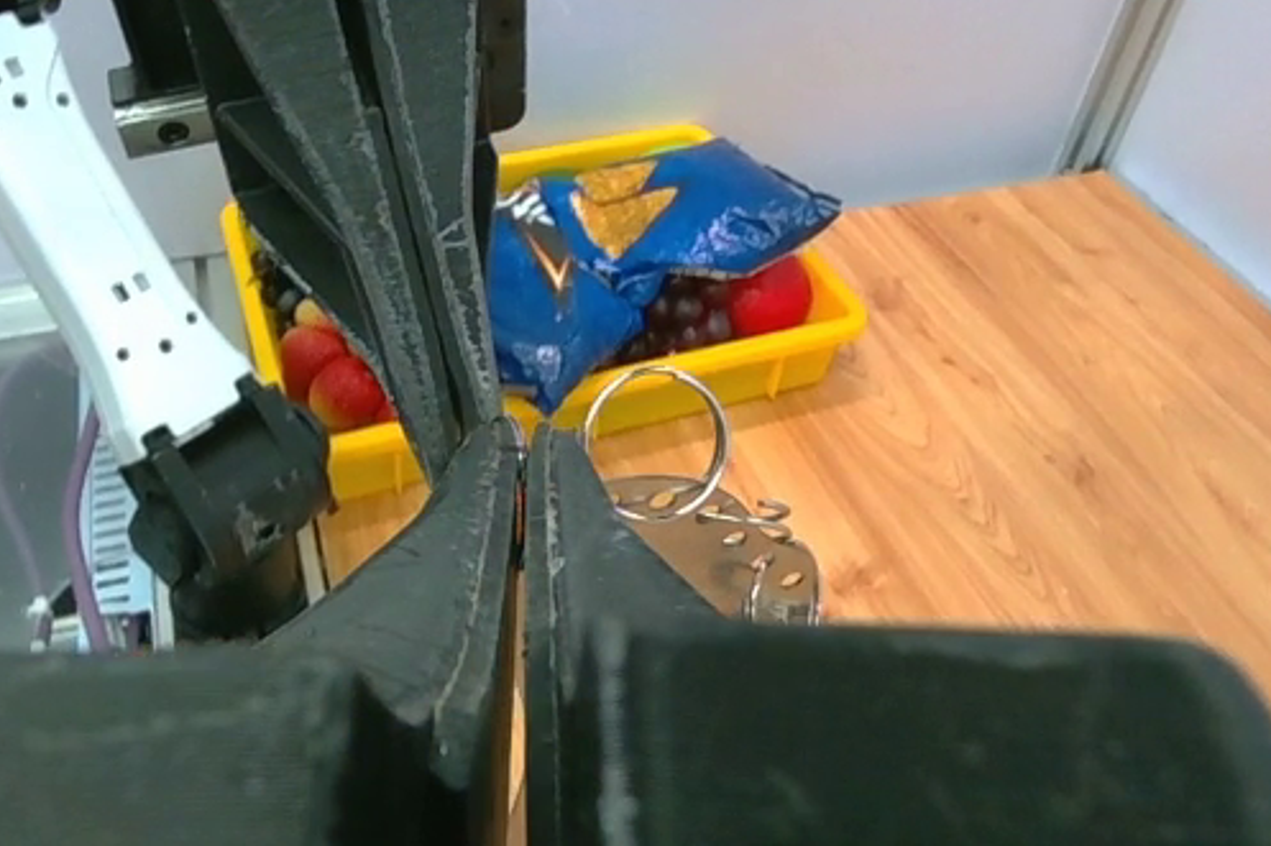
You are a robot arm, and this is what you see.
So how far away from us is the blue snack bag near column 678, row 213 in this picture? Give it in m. 0.675 m
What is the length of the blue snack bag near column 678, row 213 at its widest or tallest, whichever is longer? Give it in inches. 5.9 in
